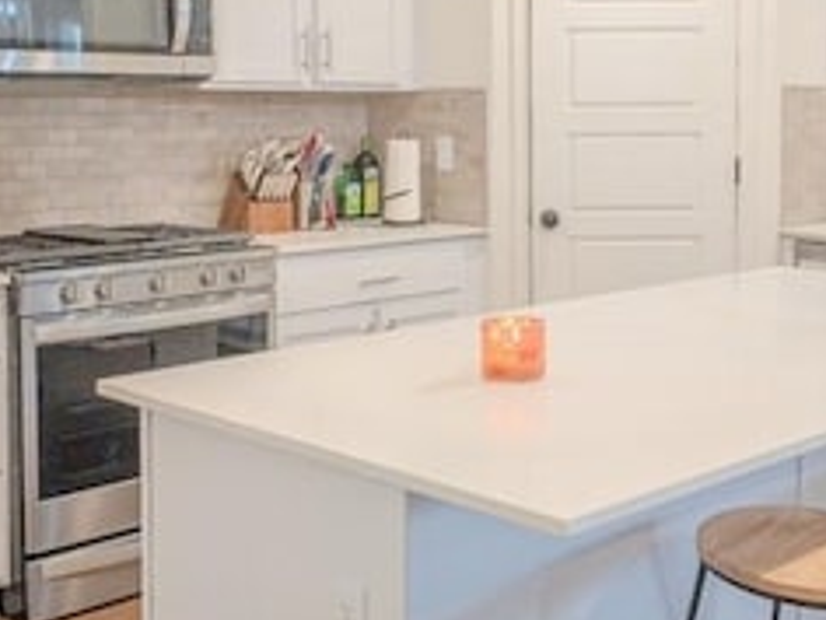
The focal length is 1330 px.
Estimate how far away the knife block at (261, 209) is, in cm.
456.6
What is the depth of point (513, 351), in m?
2.211
